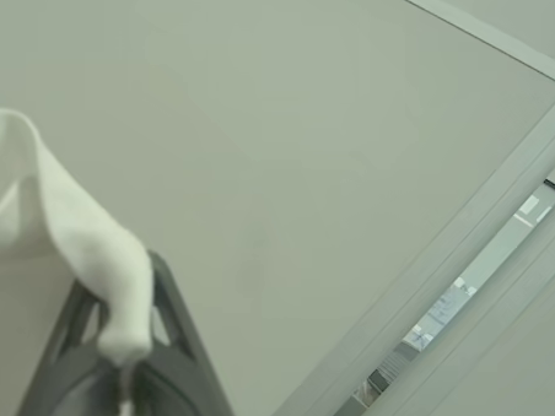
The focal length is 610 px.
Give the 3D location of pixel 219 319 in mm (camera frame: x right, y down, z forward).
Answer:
(-45, 88, 482)

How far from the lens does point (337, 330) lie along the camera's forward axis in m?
0.491

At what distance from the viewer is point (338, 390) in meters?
0.480

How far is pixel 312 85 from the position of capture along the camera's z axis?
1.775 ft

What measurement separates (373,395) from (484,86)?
0.263 metres

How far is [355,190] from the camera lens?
0.520 meters

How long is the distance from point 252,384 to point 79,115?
0.267 meters

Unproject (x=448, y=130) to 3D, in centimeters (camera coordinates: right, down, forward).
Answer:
(13.1, -6.1, 54.0)

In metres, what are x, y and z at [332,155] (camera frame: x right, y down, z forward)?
(0.042, -0.042, 0.527)

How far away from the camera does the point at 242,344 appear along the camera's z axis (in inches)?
18.88

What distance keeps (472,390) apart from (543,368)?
0.052m

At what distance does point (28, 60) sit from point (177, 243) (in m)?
0.221

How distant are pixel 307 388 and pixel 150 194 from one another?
7.65 inches

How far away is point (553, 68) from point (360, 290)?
9.31 inches

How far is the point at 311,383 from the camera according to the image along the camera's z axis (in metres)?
0.479

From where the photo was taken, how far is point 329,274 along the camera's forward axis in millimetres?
501

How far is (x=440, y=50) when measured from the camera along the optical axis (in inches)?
21.94

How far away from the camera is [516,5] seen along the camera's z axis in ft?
1.869
